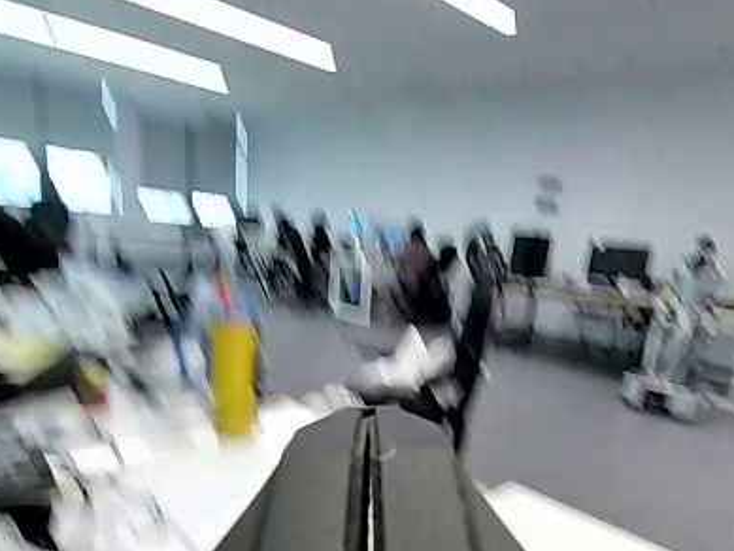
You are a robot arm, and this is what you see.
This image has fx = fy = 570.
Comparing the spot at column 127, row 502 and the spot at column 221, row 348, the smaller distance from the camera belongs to the spot at column 127, row 502.
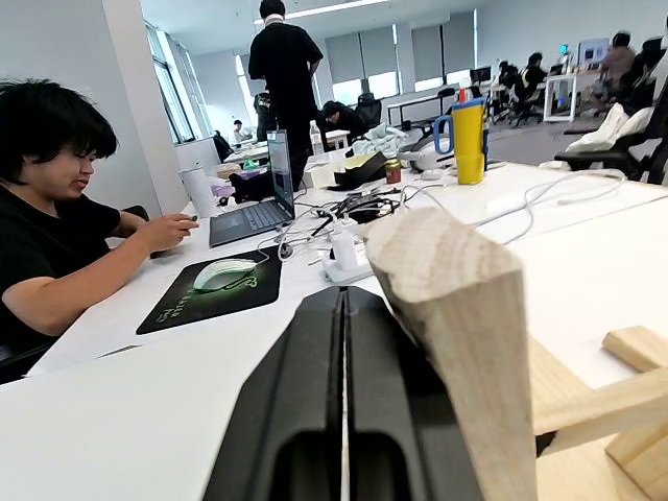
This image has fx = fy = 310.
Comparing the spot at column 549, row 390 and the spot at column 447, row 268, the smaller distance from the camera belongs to the spot at column 447, row 268.
